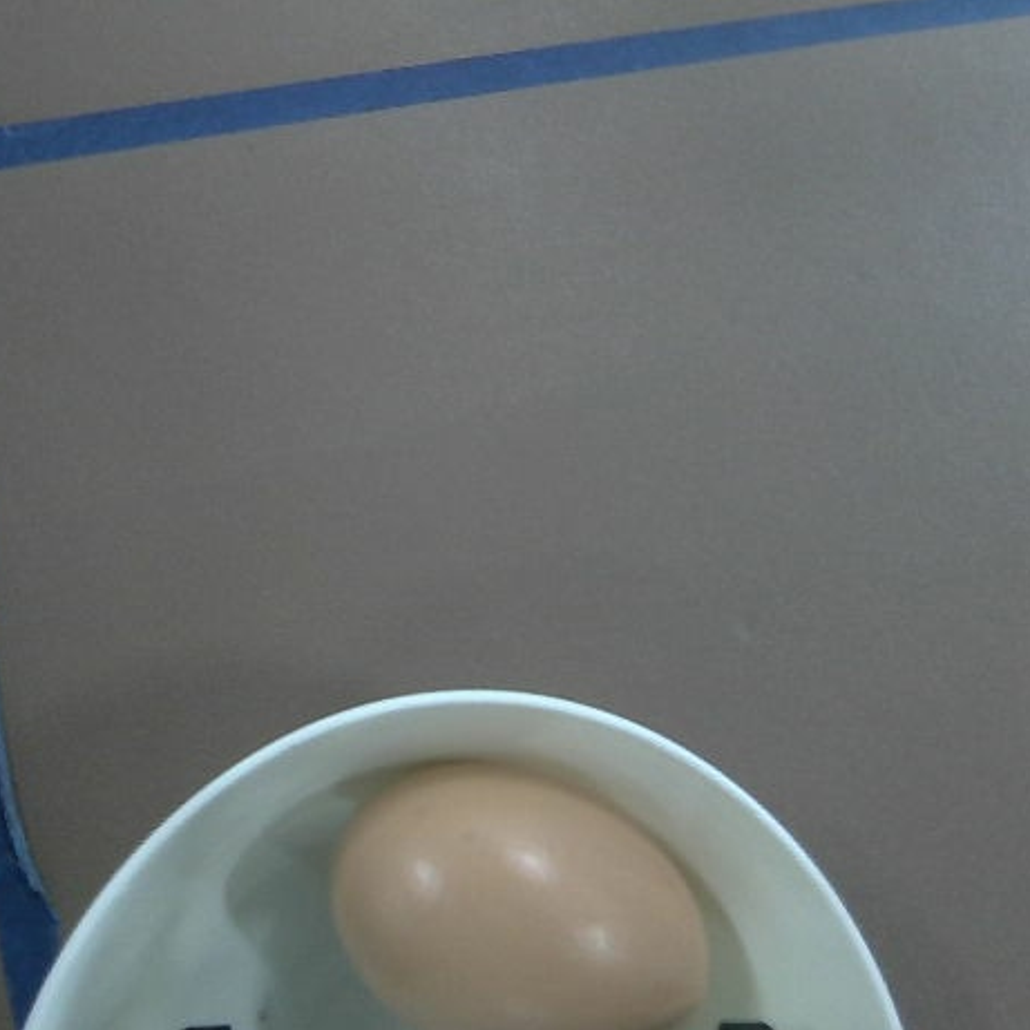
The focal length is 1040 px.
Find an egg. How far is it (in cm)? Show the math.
Pixel: (501, 905)
Opposite edges: (331, 898), (693, 898)
Span in pixels = 693 - 331 = 362 px
Physical span ≈ 5.4 cm
Depth = focal length × physical span / span in pixels = 1040 × 5.4 / 362 = 15.5 cm
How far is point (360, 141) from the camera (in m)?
0.225
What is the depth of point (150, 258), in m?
0.208
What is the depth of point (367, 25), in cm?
23.5
